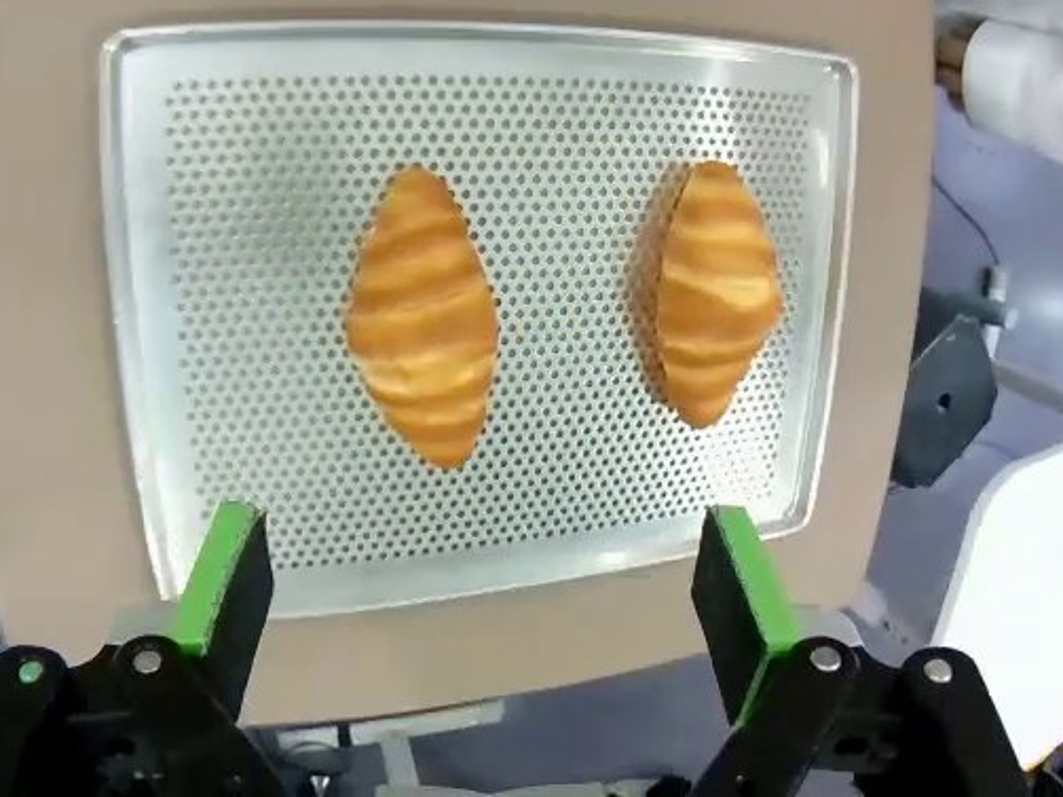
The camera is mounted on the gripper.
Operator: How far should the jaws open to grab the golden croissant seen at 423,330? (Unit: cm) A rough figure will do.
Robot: 7
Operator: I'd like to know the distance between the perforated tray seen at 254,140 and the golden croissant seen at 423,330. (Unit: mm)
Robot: 120
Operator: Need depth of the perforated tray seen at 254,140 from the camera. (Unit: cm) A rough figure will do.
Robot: 35
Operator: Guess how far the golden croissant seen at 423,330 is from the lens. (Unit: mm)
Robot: 339
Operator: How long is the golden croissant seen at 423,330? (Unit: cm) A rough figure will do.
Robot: 13
